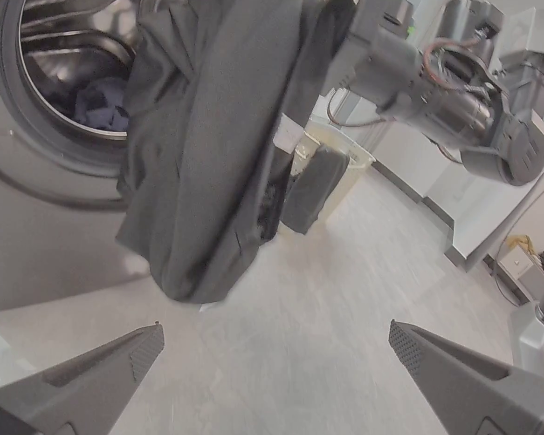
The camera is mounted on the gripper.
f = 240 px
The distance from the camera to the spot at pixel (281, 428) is 386 millimeters.
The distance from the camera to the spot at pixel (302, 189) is 672 millimeters.
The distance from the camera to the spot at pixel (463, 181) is 2002 millimeters.
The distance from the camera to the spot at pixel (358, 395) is 500 millimeters.
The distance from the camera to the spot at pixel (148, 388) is 346 millimeters.
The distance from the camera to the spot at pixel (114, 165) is 277 millimeters.
